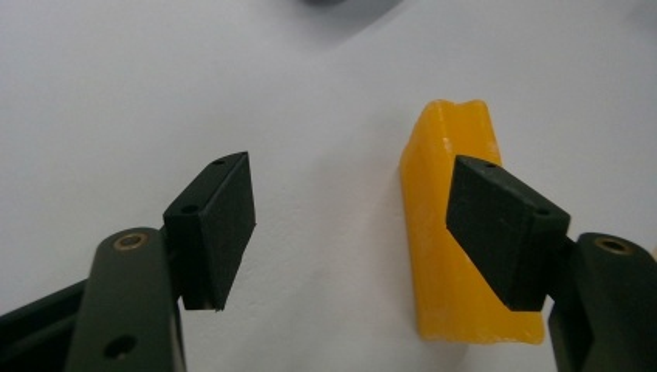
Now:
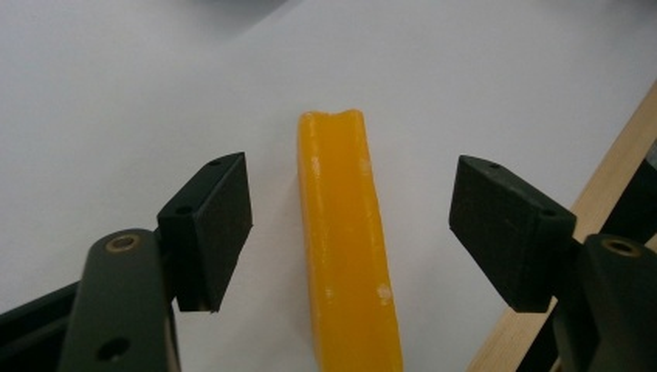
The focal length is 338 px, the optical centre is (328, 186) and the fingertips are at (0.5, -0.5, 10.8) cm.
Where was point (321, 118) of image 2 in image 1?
[448, 106]
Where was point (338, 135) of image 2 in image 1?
[464, 121]
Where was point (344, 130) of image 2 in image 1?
[470, 117]
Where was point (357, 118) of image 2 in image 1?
[481, 107]
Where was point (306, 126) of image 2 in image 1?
[434, 112]
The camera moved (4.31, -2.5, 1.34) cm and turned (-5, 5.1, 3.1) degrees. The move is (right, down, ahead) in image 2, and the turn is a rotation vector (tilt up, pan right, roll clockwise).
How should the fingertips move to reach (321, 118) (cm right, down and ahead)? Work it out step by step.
Same point in image 1: (448, 106)
Lens distortion: small
With the camera's turn undone = (448, 106) rotated by (5, -5.1, -3.1) degrees = (412, 71)
Shift in x = 412 - 321 = 91 px
Pixels from centre = 412 - 328 = 84 px
Depth = (focal length · move right - pixels from centre · move ahead) / shift = (338 · 4.31 - 84 · 1.34) / 91 = (1456.78 - 112.56) / 91 = 1344.22 / 91 = 14.8 cm
Right of the camera = (x - centre x) · depth / focal length = (321 - 328) · 14.8 / 338 = -0.3 cm
Down from the camera = (y - centre y) · depth / focal length = (118 - 186) · 14.8 / 338 = -3.0 cm
From the fingertips = (right, down, depth) - fingertips = (-0.3, -3.0, 14.8) - (0.5, -0.5, 10.8) = (-0.8, -2.5, 4.0) cm
Between the fingers? no
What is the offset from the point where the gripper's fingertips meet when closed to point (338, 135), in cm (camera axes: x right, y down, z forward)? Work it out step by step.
Same point in image 1: (464, 121)
Lens distortion: small
With the camera's turn undone = (464, 121) rotated by (5, -5.1, -3.1) degrees = (428, 86)
Shift in x = 428 - 338 = 90 px
Pixels from centre = 428 - 328 = 100 px
Depth = (focal length · move right - pixels from centre · move ahead) / shift = (338 · 4.31 - 100 · 1.34) / 90 = (1456.78 - 134) / 90 = 1322.78 / 90 = 14.7 cm
Right of the camera = (x - centre x) · depth / focal length = (338 - 328) · 14.7 / 338 = 0.4 cm
Down from the camera = (y - centre y) · depth / focal length = (135 - 186) · 14.7 / 338 = -2.2 cm
From the fingertips = (right, down, depth) - fingertips = (0.4, -2.2, 14.7) - (0.5, -0.5, 10.8) = (-0.1, -1.7, 3.9) cm
Between the fingers? no
